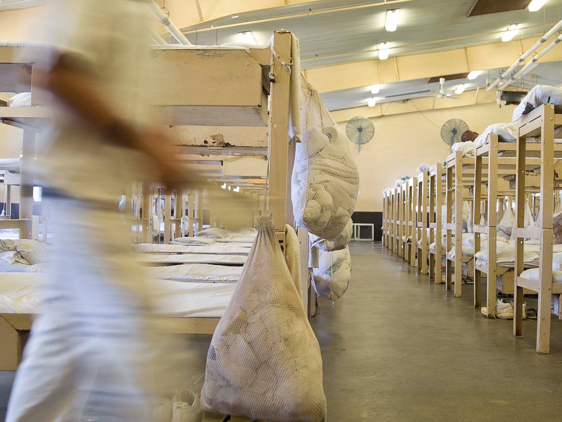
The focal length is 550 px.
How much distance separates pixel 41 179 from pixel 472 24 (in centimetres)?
1257

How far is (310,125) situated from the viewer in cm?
307

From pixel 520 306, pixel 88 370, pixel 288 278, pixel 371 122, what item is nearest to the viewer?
pixel 88 370

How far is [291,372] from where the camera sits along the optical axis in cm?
185

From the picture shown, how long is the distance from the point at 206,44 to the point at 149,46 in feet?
34.3

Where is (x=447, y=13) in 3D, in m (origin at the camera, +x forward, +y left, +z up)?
(11.20, -3.49, 4.12)

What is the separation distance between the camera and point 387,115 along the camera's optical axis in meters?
20.7

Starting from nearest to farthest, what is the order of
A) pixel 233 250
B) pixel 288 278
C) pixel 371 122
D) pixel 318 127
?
1. pixel 288 278
2. pixel 318 127
3. pixel 233 250
4. pixel 371 122

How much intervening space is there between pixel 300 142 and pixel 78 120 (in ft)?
5.29

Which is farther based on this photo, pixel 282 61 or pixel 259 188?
pixel 259 188

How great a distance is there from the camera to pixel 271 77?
230 cm

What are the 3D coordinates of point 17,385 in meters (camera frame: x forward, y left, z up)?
(1.45, 0.64, -0.43)

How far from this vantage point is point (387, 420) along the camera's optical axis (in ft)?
7.42

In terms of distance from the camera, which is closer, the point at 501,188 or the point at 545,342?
the point at 545,342

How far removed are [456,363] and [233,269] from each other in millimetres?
1599

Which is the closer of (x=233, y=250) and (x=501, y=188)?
(x=233, y=250)

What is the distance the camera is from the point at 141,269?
1.45m

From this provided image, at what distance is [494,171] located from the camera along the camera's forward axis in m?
4.36

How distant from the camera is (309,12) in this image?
9.53 meters

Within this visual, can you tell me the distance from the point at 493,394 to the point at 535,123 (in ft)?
6.32

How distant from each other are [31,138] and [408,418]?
385cm

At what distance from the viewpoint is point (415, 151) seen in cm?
2035

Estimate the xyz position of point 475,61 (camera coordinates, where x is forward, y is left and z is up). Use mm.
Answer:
(14580, -5328, 4095)
